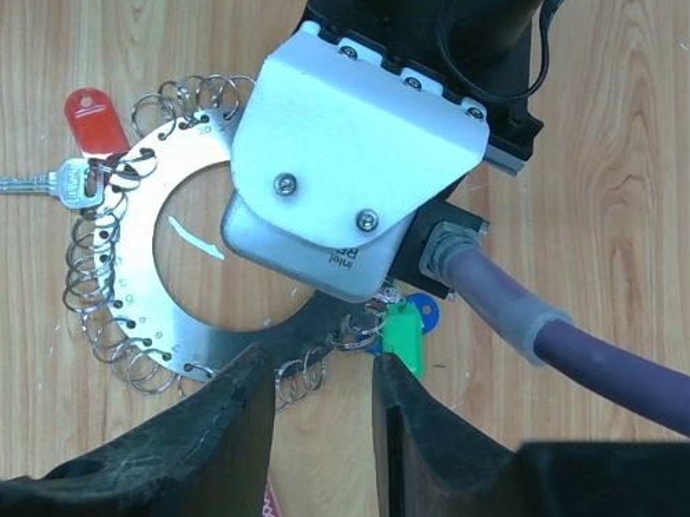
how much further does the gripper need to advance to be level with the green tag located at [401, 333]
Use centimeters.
10.1 cm.
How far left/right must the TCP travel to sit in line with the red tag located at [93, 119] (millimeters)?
117 mm left.
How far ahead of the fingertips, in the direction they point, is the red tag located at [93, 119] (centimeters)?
16.4 cm.
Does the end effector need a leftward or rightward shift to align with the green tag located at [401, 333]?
Right.
